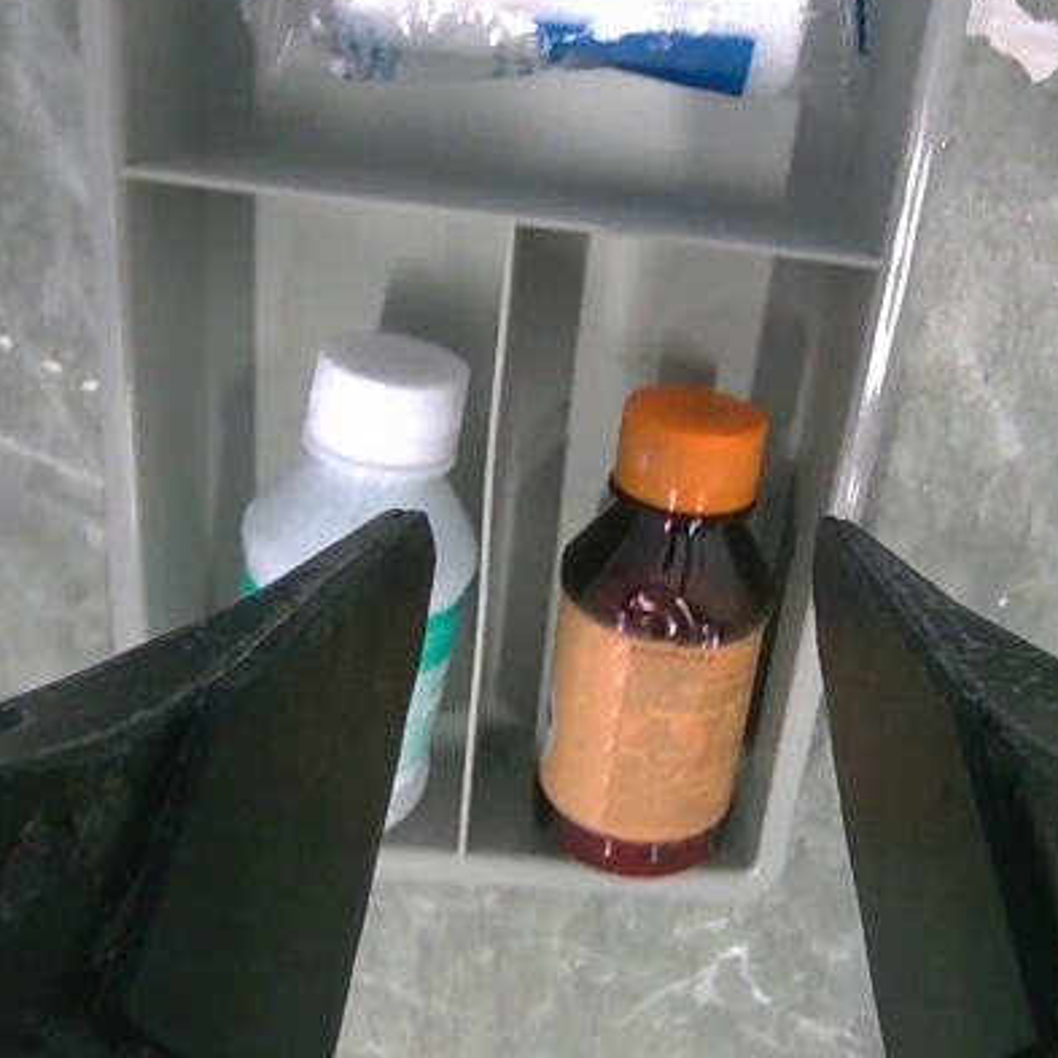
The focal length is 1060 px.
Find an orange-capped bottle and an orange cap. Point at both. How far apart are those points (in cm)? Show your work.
Orange-capped bottle: pixel (668, 580), depth ≈ 20.3 cm
Orange cap: pixel (693, 445), depth ≈ 19.6 cm
Offset in the image plane ≈ 2.6 cm
Depth offset = 20.3 - 19.6 = 0.7 cm
Straight-line distance = √(offset in the image plane² + depth offset²) = √(2.6² + 0.7²) = 2.7 cm
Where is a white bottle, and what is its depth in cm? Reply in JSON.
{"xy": [386, 399], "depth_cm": 19.0}
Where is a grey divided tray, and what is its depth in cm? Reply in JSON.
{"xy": [469, 189], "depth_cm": 20.2}
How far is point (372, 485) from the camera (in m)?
0.196
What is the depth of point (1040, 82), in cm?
21.2
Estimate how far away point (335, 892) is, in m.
0.121
